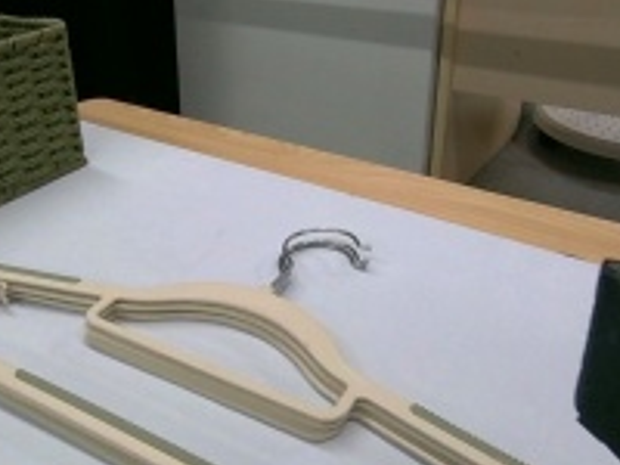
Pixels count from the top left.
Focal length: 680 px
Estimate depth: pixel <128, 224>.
47 cm.
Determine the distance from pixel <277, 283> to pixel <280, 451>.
13 cm.
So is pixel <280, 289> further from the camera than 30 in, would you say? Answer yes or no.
No.
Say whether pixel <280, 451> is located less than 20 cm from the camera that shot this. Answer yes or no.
No.
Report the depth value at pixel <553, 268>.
42 cm.
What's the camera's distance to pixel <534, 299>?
40 cm.
